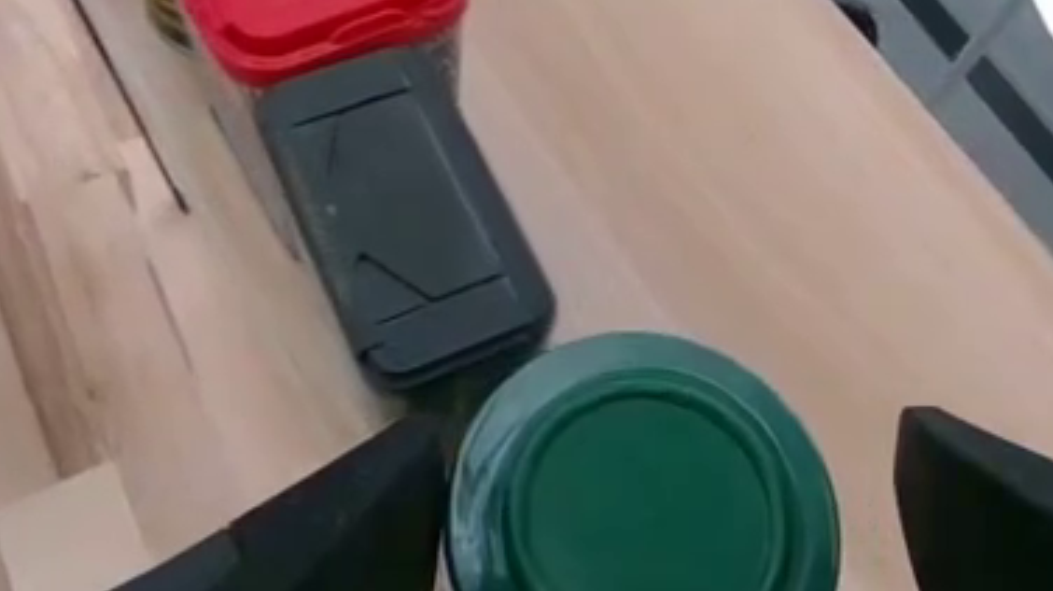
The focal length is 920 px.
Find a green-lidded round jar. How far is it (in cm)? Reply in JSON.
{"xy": [642, 525], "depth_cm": 10.0}
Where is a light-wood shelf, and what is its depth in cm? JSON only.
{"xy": [821, 155], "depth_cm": 26.2}
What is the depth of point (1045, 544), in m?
0.077
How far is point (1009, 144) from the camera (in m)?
1.590
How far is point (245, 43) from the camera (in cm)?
15.3
